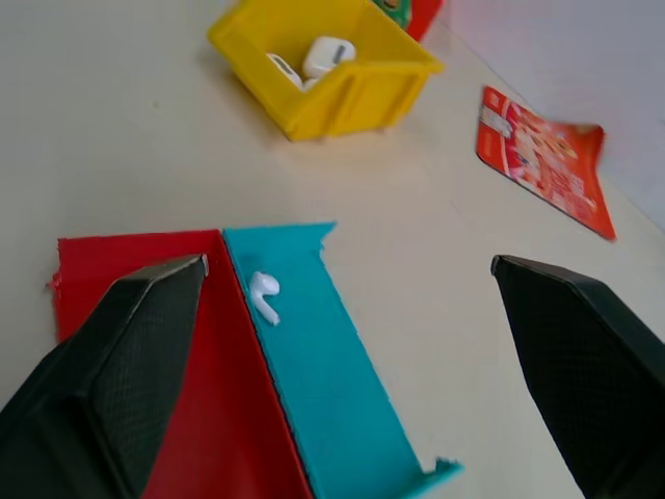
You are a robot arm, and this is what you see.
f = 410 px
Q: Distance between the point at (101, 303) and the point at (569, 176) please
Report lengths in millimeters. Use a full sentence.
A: The distance from the point at (101, 303) to the point at (569, 176) is 655 millimeters.
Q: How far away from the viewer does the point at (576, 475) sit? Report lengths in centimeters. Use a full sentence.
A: From the lens, the point at (576, 475) is about 7.0 centimeters away.
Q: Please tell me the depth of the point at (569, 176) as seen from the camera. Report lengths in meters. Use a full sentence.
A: The point at (569, 176) lies at roughly 0.586 meters from the camera.
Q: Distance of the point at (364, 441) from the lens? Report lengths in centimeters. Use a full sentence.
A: The camera is separated from the point at (364, 441) by 20.9 centimeters.
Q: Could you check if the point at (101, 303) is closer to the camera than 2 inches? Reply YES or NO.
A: NO.
